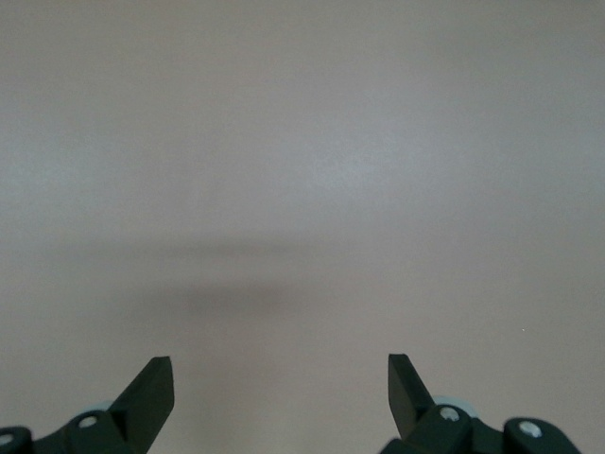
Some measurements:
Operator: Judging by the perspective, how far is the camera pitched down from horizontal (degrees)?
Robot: 84
